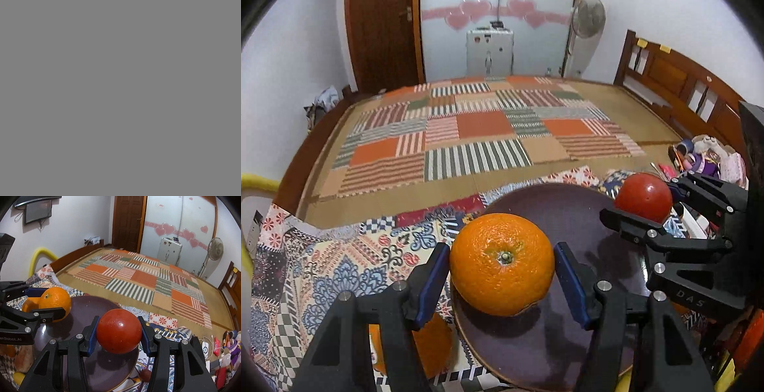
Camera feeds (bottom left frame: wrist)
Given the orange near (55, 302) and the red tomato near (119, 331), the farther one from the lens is the orange.
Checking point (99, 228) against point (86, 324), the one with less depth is point (86, 324).
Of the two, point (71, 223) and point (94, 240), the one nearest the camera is point (71, 223).
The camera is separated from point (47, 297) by 11.5 cm.
